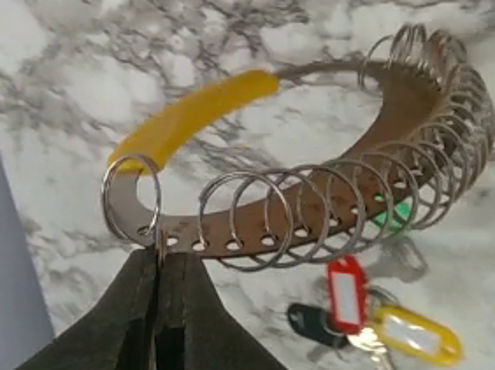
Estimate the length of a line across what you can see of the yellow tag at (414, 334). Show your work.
Real span ≈ 4.8 cm
Edges: (373, 317), (463, 354)
Span in the image = √((463 - 373)² + (354 - 317)²) = 97 px
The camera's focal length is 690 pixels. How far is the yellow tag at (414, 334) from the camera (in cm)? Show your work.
Depth = focal length × real span / span in the image = 690 × 4.8 / 97 = 34.1 cm
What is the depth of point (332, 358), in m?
0.421
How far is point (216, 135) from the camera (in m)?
0.430
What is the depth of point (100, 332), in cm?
9.6
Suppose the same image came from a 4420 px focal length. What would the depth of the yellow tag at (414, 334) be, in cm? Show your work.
Depth = focal length × real span / span in the image = 4420 × 4.8 / 97 = 218.7 cm
